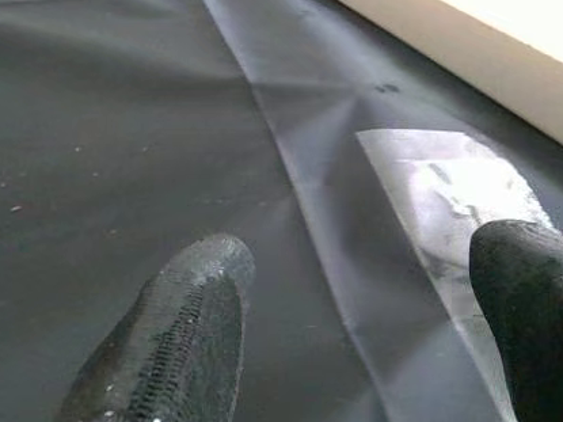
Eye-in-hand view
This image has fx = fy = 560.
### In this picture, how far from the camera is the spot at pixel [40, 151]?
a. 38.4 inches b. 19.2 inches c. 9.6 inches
c

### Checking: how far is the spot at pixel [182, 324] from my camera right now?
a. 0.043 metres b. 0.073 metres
b

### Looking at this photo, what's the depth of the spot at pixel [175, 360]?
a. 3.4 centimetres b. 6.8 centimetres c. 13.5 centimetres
b

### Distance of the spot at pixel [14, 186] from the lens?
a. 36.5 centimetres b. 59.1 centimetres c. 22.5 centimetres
c

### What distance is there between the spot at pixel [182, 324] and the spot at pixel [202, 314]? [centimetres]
0.4 centimetres

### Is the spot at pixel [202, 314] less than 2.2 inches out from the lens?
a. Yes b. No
b

